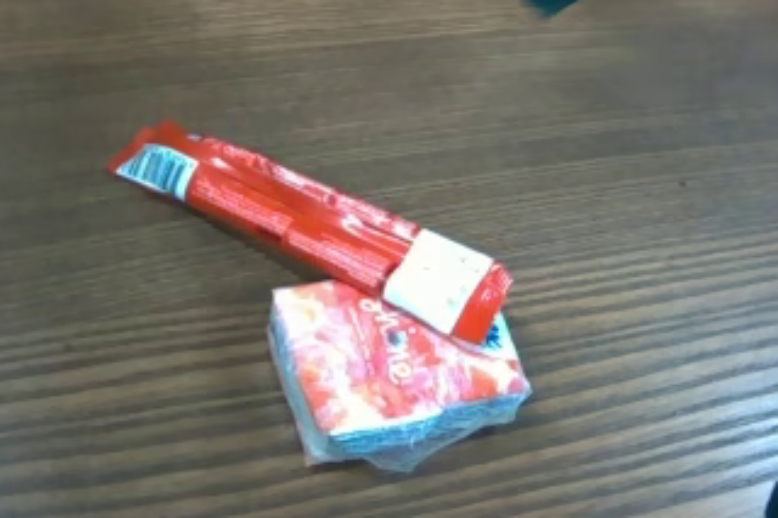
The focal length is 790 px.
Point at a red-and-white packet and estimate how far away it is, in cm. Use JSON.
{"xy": [402, 263], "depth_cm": 25.1}
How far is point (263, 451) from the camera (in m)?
0.249
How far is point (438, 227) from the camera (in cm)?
30.8
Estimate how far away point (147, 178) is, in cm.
28.7
